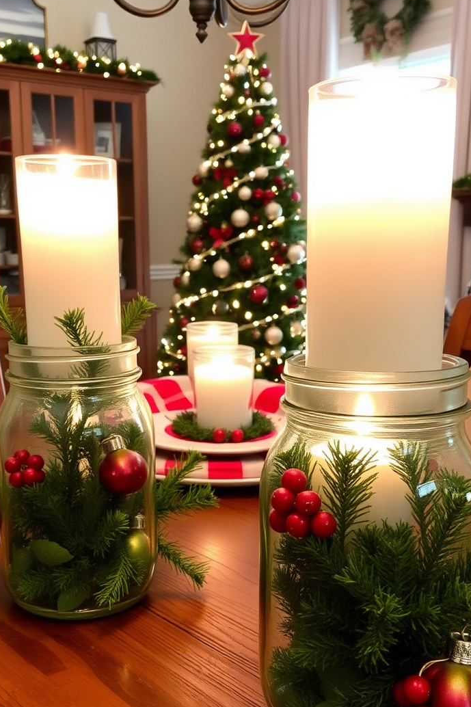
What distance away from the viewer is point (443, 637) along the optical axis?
12.9 inches

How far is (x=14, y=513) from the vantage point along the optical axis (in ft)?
1.59

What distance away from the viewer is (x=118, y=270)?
510 mm

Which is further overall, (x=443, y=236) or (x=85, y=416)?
(x=85, y=416)

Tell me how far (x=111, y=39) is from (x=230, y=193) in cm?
168

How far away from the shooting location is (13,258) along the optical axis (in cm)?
352

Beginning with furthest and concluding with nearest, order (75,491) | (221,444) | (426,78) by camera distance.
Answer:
(221,444)
(75,491)
(426,78)

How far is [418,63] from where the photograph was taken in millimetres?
4030

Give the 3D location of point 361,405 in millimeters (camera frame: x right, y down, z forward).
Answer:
(59, 24, 349)

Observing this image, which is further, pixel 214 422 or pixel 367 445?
pixel 214 422

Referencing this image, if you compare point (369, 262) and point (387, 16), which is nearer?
point (369, 262)

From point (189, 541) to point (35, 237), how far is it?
297 millimetres

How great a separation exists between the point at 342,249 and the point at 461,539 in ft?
0.49

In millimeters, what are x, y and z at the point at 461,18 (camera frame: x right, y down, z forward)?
(1082, -1606, 3683)

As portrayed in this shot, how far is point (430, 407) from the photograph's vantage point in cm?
35

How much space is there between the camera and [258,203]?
287cm

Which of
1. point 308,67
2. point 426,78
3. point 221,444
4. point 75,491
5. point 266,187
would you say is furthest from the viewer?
point 308,67

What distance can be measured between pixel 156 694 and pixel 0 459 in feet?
0.62

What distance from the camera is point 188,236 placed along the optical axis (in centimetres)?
307

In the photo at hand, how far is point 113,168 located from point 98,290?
9cm

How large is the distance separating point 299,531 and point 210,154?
2.75 metres

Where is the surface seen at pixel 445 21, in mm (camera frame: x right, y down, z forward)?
(1057, -1673, 3873)

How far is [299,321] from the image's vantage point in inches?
114
